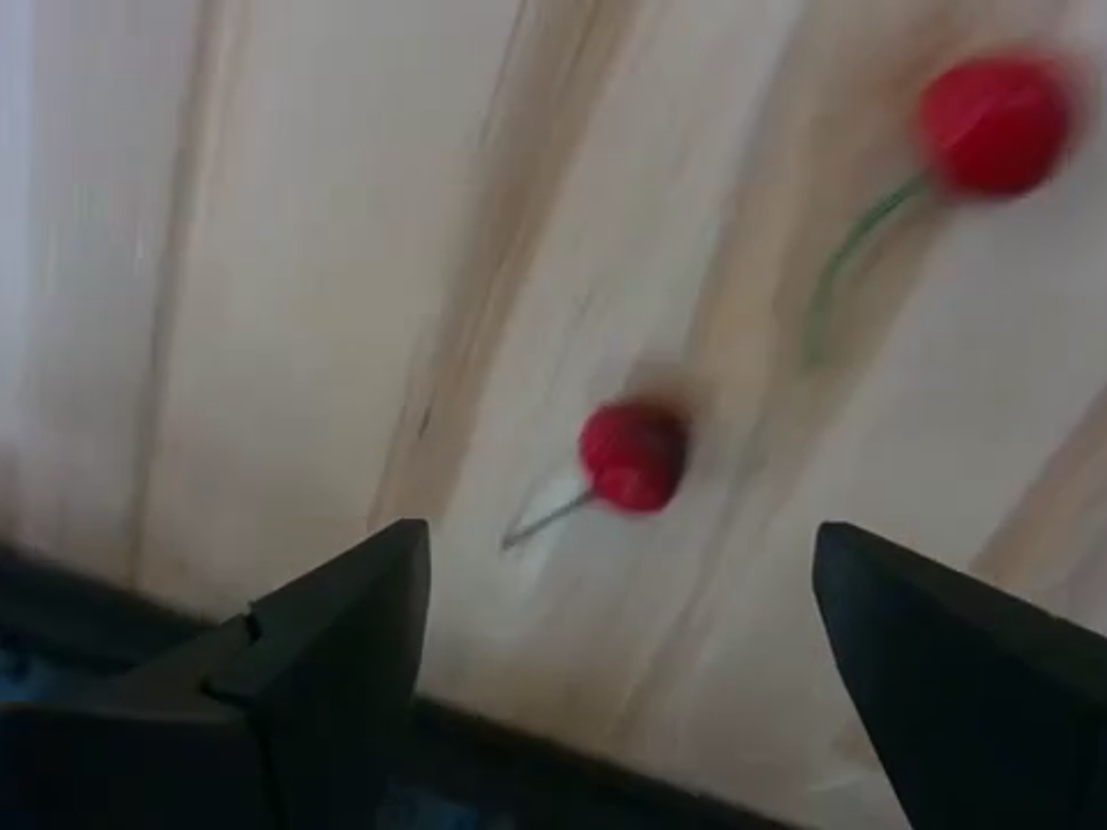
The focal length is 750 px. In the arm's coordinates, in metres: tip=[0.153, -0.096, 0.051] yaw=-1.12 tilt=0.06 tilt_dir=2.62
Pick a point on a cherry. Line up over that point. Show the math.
Cherry: at (630, 453)
Where the gripper would land: (619, 439)
Gap right in the picture ≈ 0.002 m
Gap up in the picture ≈ -0.002 m
Picture right, in the arm's axes = (cos(yaw), sin(yaw)) = (cos(-1.12), sin(-1.12)) = (0.436, -0.900)
Picture up, in the arm's axes = (-sin(yaw), cos(yaw)) = (0.900, 0.436)
Move = gap right · picture right + gap up · picture up = 0.002 · (0.436, -0.900) + (-0.002) · (0.900, 0.436) = (-0.001, -0.003) m
Target = tip + move = (0.153, -0.096) + (-0.001, -0.003) = (0.152, -0.099) m
Length of the move = √((-0.001)² + (-0.003)²) = 0.003 m
Lined up before moving (within 0.02 m)? 0.003 < 0.02, so yes
